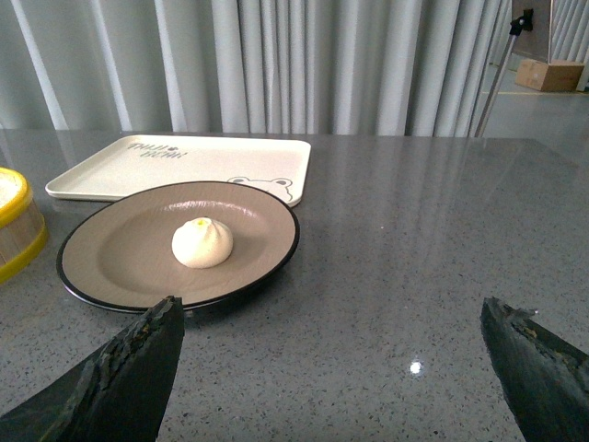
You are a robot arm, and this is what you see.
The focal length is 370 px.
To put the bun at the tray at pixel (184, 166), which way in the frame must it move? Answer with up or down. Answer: Up
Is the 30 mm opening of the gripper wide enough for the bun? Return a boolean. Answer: False
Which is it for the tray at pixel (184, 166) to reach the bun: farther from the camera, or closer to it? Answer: Closer
